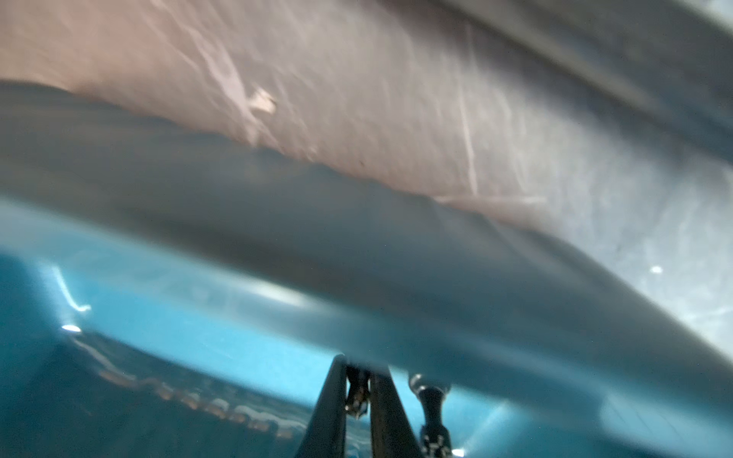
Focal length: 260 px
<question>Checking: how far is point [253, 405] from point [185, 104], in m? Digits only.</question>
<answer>0.141</answer>
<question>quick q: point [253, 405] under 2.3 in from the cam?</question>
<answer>nope</answer>
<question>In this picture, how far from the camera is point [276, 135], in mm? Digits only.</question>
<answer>82</answer>
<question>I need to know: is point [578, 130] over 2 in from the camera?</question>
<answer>yep</answer>
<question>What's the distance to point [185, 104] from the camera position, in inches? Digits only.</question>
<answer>3.2</answer>
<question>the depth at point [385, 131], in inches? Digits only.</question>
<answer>3.0</answer>
